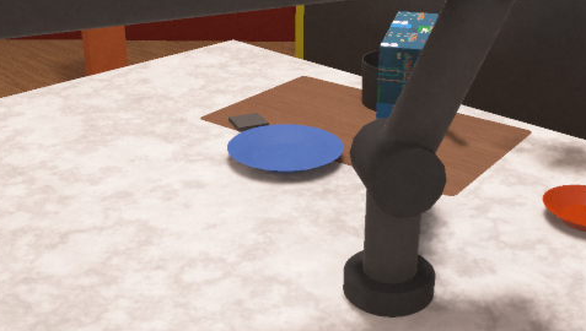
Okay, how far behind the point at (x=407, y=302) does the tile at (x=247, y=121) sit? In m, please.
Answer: 0.57 meters
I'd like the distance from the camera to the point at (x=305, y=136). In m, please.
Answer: 1.39 meters
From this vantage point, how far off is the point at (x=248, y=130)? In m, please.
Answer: 1.39 meters
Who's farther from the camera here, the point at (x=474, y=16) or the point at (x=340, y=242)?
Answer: the point at (x=340, y=242)
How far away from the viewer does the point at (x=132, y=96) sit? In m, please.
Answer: 1.63 meters
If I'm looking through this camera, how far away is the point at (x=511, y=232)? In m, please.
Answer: 1.09 meters
